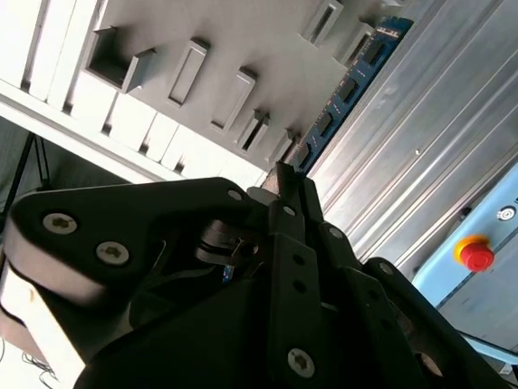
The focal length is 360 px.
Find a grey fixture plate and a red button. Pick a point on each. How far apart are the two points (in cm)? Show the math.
Grey fixture plate: pixel (253, 35), depth ≈ 30.3 cm
Red button: pixel (476, 256), depth ≈ 35.5 cm
Gap in the image plane ≈ 29.3 cm
Depth gap = 35.5 − 30.3 = 5.2 cm
Straight-line distance = √(gap in the image plane² + depth gap²) = √(29.3² + 5.2²) = 29.8 cm
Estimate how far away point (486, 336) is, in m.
0.452
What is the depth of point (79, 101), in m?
0.343
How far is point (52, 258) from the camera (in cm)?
6.7
